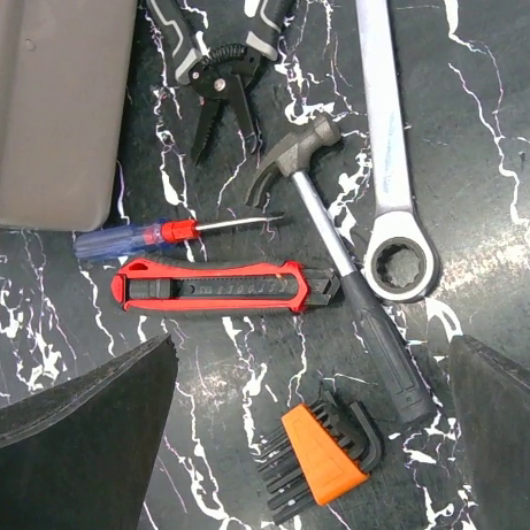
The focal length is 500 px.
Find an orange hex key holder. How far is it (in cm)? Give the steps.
Location: (316, 453)
Edges: (293, 410), (337, 497)
Apparent size = sqrt((337 - 293)^2 + (497 - 410)^2) = 97 px
Real size: about 4.9 cm
Distance = focal length * real size / apparent size = 500 * 4.9 / 97 = 25.3 cm
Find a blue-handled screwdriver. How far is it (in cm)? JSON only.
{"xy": [133, 240], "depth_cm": 31.7}
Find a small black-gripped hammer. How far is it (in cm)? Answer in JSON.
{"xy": [347, 276], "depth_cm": 25.8}
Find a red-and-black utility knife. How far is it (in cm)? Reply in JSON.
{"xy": [214, 286], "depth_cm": 29.4}
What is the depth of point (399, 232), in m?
0.249
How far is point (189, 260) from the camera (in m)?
0.318
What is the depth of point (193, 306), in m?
0.291
